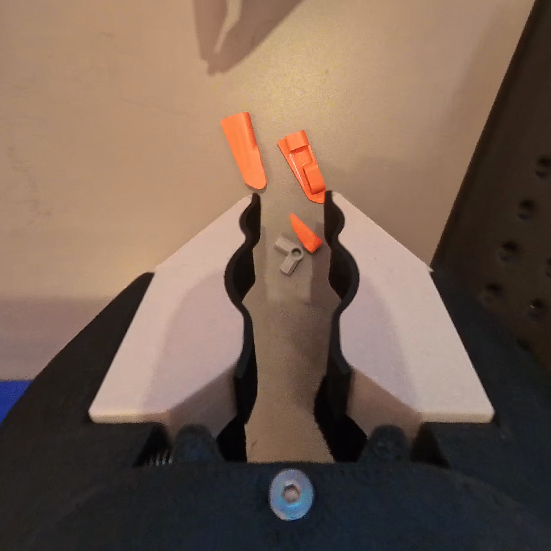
Is the point at (164, 211) nearer to the point the photo was taken from than the point at (204, 240)? (yes/no)
=> No.
Is the point at (307, 4) nearer to the point the photo was taken from than the point at (375, 295)? (yes/no)
=> No.
Is the point at (28, 403) nearer to the point the photo was taken from than the point at (522, 19)? (yes/no)
=> Yes.
How far off is the point at (212, 292) from whoever took this picture? In centimetres, please.
=> Looks like 9.0 centimetres.
